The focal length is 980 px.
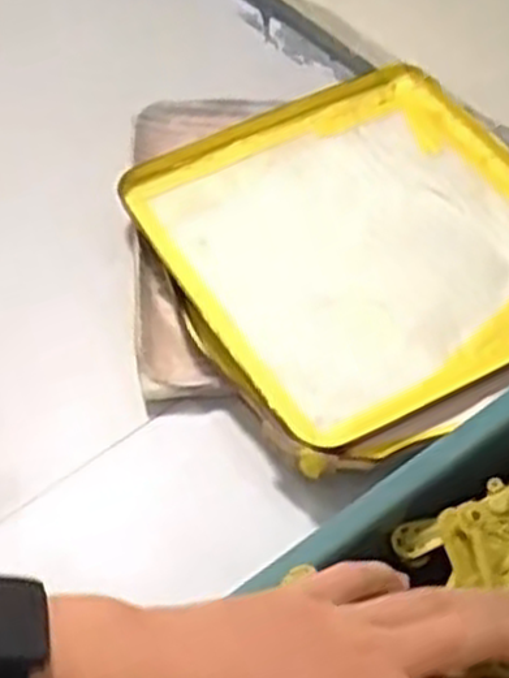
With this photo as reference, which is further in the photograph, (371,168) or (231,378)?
(371,168)

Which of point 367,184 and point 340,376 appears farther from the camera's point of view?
point 367,184

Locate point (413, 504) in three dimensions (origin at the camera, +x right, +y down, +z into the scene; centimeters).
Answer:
(7.0, 7.3, 43.8)

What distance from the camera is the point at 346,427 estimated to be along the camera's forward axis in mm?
524

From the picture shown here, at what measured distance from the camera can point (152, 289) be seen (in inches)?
23.73

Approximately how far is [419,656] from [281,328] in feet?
0.92

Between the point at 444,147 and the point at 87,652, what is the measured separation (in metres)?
0.47

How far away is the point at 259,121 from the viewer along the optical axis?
668 mm

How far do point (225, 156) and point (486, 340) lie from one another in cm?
21.1

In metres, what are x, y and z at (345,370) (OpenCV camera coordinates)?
(0.051, 0.018, 0.562)

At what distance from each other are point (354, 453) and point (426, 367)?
0.263 feet

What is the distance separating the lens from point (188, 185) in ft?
2.10

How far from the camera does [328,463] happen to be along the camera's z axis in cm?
51.0

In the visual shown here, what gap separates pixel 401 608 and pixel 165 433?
24.4 cm

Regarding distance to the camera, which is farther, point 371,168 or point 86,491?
point 371,168

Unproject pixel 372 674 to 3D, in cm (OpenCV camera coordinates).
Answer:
(3.7, 10.6, 30.8)

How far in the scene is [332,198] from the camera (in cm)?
63.9

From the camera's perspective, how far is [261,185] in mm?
640

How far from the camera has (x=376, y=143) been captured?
0.67 meters

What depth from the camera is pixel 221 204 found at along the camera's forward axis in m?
0.63

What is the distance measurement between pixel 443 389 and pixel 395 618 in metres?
0.23
